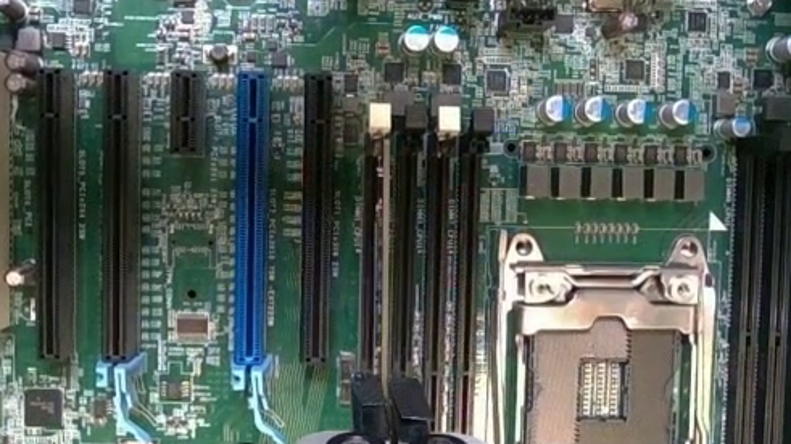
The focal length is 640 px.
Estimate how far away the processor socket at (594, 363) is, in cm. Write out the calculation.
Real size ≈ 6.8 cm
Edges: (515, 362), (712, 366)
Size in pixels = √((712 - 515)² + (366 - 362)²) = 197 px
Distance from the camera = focal length × real size / size in pixels = 640 × 6.8 / 197 = 22.1 cm
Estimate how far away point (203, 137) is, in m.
0.20
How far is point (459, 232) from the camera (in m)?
0.20
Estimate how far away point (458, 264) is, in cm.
20.5
